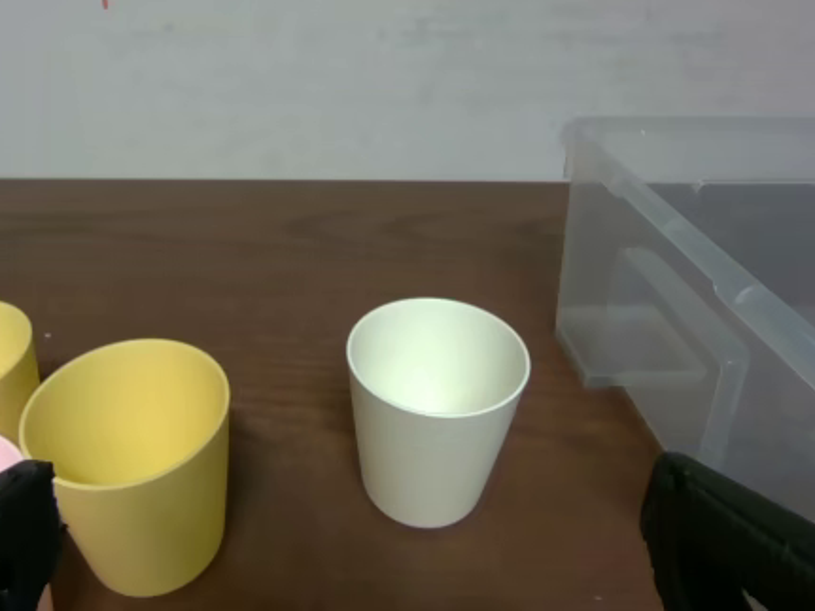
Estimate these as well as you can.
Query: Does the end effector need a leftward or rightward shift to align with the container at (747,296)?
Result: right
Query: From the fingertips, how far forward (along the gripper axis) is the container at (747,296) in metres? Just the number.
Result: 0.113
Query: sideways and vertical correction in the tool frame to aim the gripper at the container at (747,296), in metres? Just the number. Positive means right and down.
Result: 0.140, 0.027
